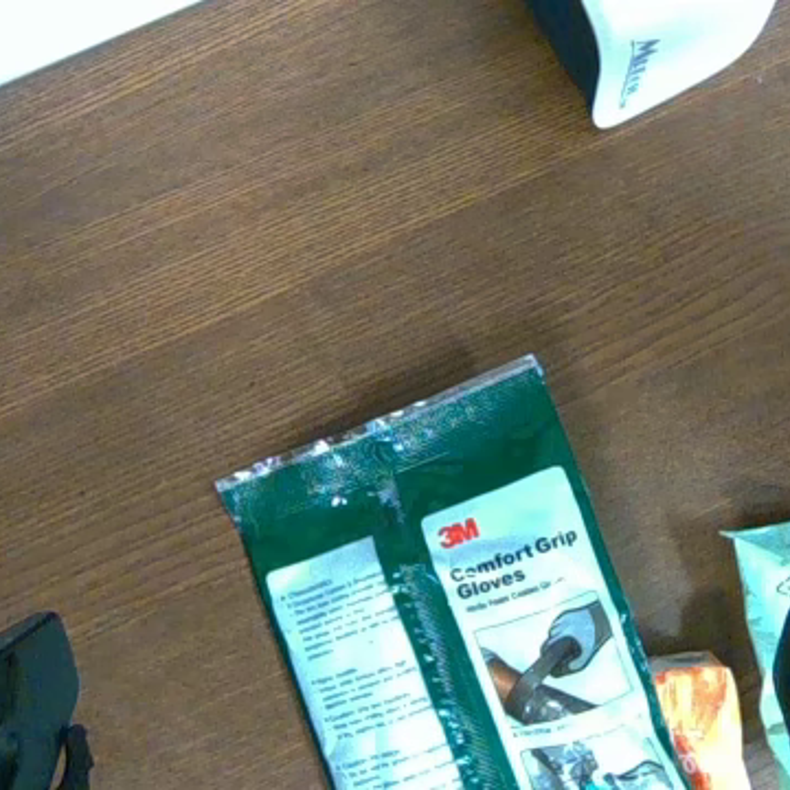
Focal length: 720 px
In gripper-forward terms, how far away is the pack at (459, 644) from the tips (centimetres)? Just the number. 13.1
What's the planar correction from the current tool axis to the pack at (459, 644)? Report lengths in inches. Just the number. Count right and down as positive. (+0.5, +5.2)
